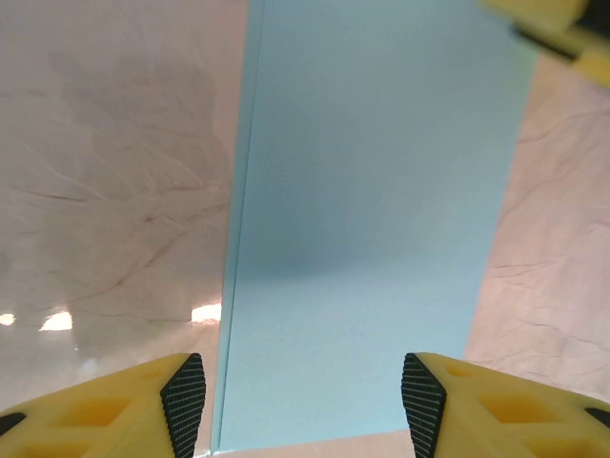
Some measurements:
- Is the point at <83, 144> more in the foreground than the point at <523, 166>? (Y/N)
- Y
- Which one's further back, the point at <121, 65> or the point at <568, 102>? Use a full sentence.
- Depth comparison of the point at <121, 65> and the point at <568, 102>: the farther is the point at <568, 102>.
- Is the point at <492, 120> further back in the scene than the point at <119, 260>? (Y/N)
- Y
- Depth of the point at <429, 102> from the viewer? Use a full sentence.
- Measured from the camera, the point at <429, 102> is 114 mm away.
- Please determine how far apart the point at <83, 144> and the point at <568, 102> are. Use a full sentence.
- The direct distance between the point at <83, 144> and the point at <568, 102> works out to 158 mm.
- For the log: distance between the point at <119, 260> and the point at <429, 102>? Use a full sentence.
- As the crow flies, the point at <119, 260> to the point at <429, 102> is 100 mm.
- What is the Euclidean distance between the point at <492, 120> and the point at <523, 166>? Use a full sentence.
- The distance from the point at <492, 120> to the point at <523, 166> is 24 mm.
